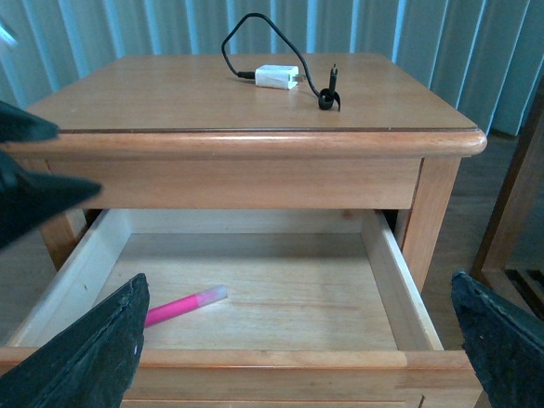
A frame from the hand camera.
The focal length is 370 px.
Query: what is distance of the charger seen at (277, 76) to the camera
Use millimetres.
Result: 460
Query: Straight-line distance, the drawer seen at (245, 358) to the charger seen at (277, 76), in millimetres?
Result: 339
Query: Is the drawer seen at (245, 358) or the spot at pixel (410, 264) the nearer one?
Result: drawer seen at (245, 358)
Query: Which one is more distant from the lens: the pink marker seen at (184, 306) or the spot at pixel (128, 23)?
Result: spot at pixel (128, 23)
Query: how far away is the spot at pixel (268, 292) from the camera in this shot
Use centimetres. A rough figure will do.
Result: 44
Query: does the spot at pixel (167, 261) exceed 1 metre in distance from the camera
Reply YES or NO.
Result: NO.
